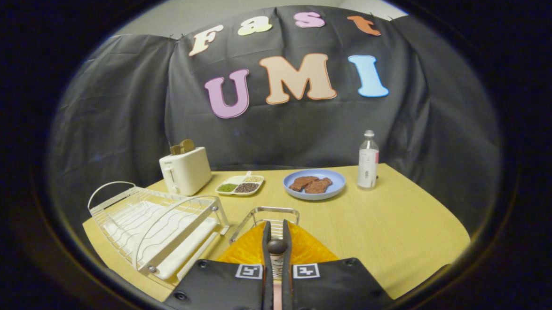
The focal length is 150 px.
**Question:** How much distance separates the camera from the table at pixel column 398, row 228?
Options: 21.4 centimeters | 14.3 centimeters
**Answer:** 21.4 centimeters

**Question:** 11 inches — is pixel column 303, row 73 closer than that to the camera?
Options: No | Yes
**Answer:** No

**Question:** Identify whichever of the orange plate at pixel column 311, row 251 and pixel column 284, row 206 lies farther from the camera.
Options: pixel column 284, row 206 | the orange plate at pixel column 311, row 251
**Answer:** pixel column 284, row 206

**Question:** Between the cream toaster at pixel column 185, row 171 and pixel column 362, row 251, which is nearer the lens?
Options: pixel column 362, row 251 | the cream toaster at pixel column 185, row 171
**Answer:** pixel column 362, row 251

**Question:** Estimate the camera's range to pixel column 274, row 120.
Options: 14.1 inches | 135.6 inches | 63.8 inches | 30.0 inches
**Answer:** 30.0 inches

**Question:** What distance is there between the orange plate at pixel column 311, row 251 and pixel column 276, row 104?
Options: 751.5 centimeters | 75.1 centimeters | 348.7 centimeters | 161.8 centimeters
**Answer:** 75.1 centimeters

